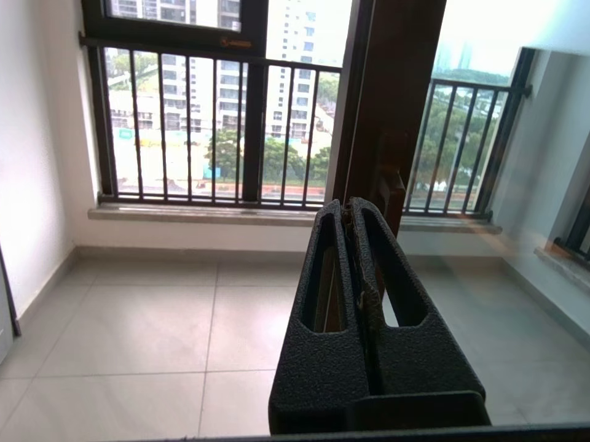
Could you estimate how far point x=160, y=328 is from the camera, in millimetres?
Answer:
1801mm
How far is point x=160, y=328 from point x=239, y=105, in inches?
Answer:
47.3in
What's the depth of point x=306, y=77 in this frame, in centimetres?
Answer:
212.4cm
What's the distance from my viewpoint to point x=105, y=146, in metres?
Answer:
2.120m
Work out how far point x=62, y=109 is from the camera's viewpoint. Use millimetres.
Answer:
1838mm
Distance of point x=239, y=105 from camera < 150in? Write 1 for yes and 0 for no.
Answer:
1
